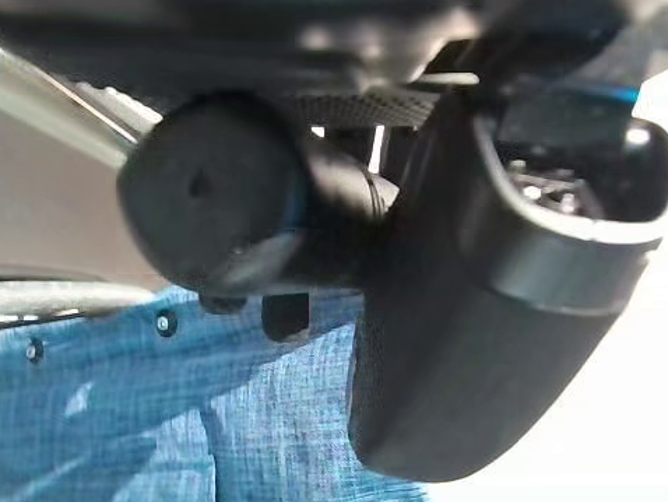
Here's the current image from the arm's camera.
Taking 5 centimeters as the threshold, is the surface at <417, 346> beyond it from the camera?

Yes

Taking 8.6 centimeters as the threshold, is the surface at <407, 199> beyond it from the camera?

No

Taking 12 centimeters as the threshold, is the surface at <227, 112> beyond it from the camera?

No

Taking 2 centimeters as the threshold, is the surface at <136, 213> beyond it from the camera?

Yes

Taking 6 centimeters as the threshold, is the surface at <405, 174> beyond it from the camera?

Yes

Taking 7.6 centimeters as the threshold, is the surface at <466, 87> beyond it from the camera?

No

